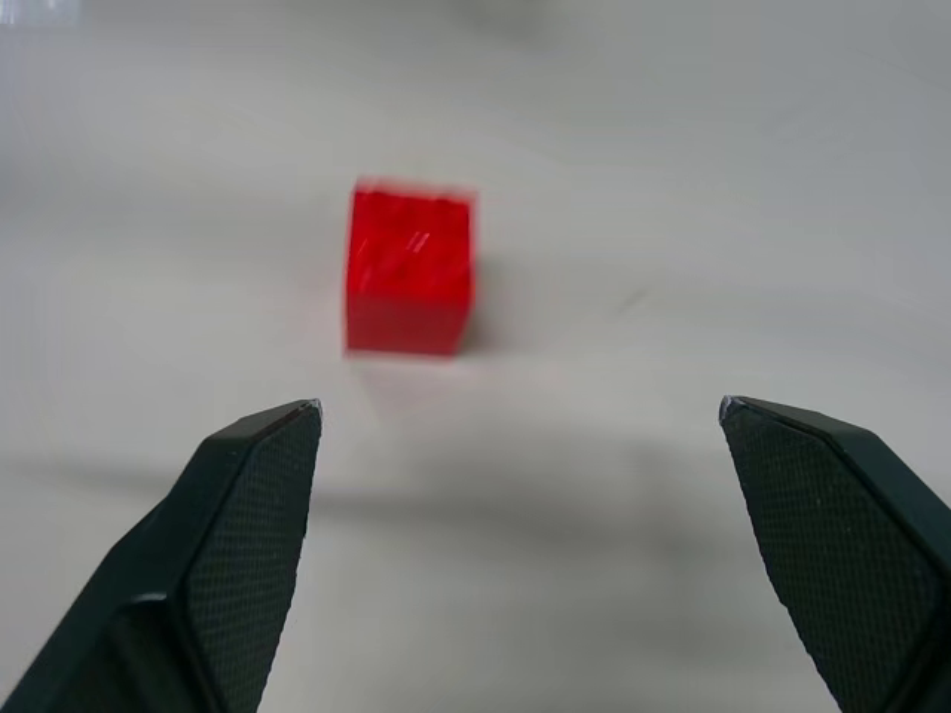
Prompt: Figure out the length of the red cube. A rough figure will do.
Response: 4 cm.

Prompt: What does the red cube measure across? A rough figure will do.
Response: 3 cm.

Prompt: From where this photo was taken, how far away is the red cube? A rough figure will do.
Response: 14 cm.

